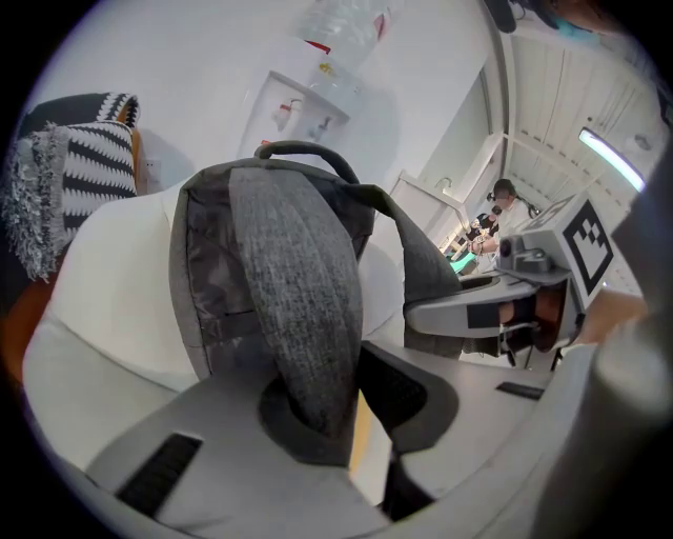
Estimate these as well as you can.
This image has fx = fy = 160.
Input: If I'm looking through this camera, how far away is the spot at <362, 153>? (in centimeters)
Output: approximately 75.4cm
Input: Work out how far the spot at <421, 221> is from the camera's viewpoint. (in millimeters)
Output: approximately 980mm
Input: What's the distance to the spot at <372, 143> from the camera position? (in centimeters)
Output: approximately 74.3cm
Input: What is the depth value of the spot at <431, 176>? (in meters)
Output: approximately 1.457m
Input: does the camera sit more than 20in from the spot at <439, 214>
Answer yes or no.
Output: yes
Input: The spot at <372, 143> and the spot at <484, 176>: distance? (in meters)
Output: approximately 2.989m
